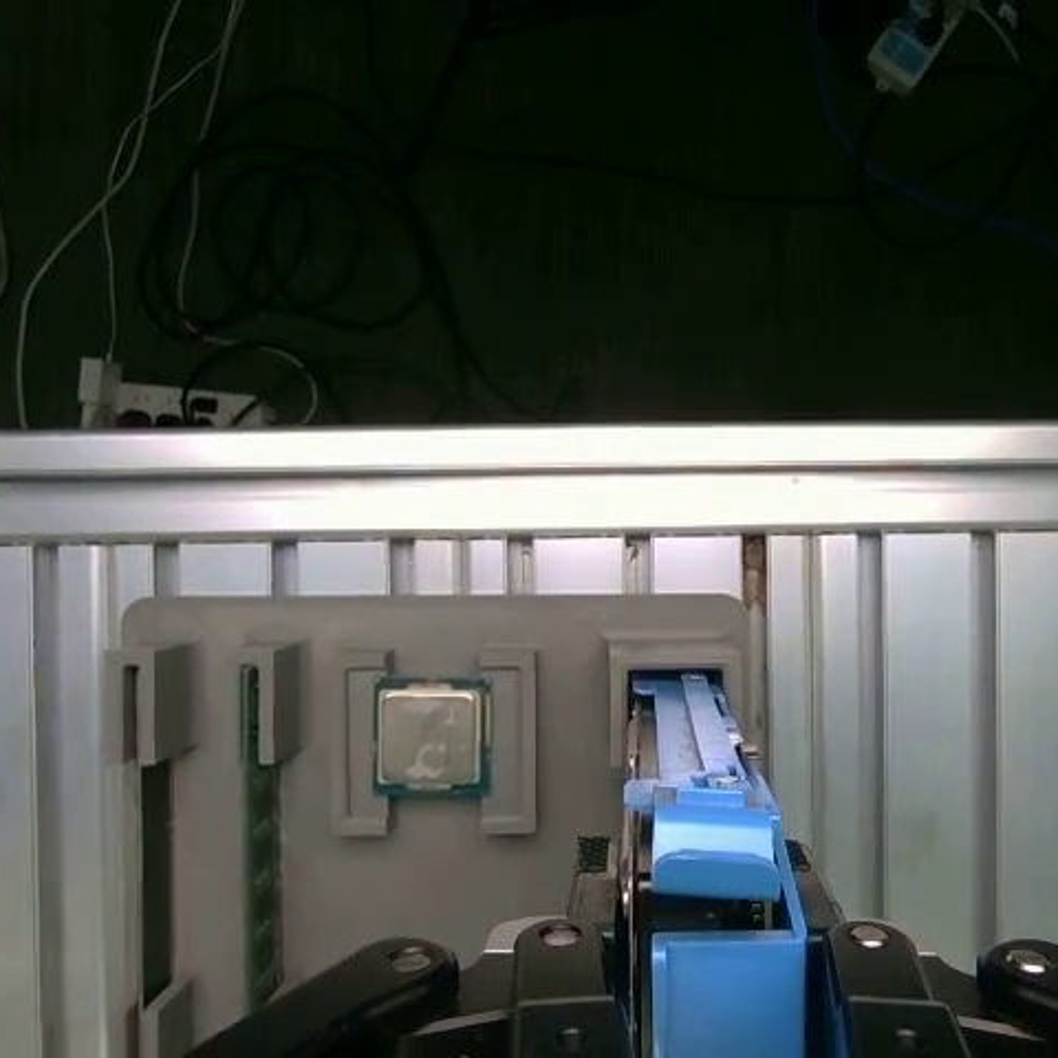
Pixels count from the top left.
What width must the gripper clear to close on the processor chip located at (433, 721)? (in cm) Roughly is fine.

4 cm.

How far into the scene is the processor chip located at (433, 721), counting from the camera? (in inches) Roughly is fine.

11 in.

